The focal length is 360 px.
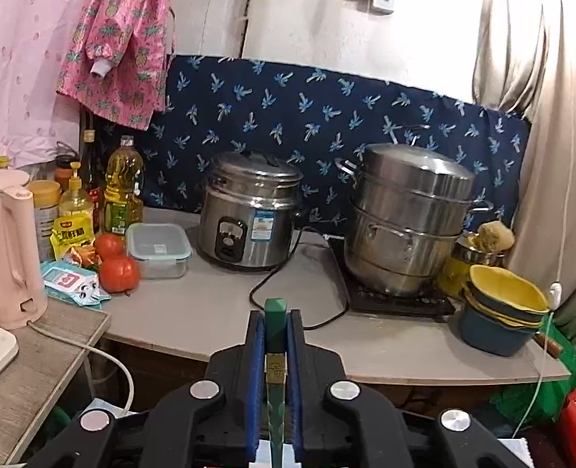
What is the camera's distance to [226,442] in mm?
65

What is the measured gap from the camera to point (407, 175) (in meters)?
0.71

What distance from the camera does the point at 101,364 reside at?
73.0 centimetres

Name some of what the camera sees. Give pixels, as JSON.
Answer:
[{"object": "green chopstick", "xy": [276, 432]}]

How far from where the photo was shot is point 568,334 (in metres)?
1.07

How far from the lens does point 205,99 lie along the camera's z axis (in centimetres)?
100.4

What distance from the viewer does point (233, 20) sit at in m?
1.01

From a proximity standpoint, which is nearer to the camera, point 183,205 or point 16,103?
point 16,103

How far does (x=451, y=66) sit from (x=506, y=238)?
2.067 ft

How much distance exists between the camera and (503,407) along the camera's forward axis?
0.81m

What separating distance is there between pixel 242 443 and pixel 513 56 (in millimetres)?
1296

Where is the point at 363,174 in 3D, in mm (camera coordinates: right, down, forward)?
(174, -137, 804)

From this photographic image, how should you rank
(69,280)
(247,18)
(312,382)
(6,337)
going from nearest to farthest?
(312,382), (6,337), (69,280), (247,18)

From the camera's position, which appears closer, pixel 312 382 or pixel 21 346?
pixel 312 382

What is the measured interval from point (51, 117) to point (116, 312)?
1.944 ft

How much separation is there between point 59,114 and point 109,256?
0.47 metres

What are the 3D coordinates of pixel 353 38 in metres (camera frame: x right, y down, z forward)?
(0.221, -0.639, 1.035)

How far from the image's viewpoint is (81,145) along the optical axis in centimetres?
90.6
